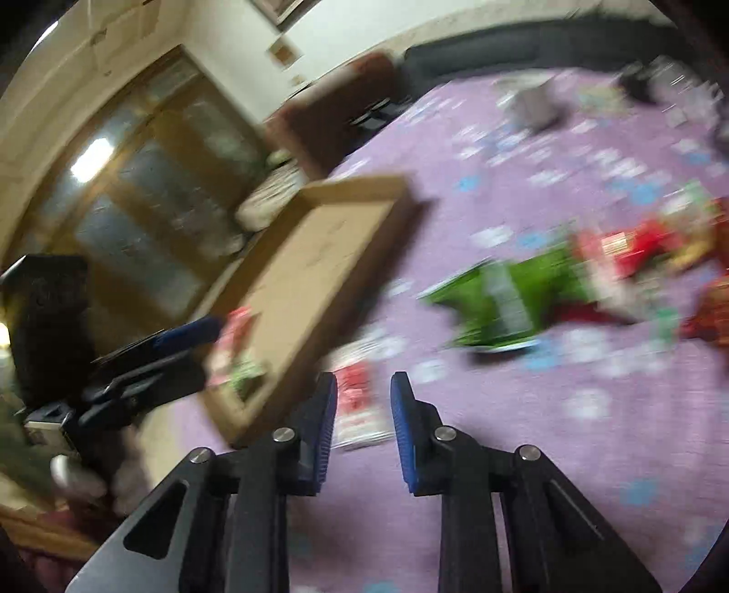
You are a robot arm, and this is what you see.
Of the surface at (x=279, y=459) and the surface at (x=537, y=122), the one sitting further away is the surface at (x=537, y=122).
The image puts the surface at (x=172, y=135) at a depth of 2.06m.
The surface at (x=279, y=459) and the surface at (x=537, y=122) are 0.40m apart.
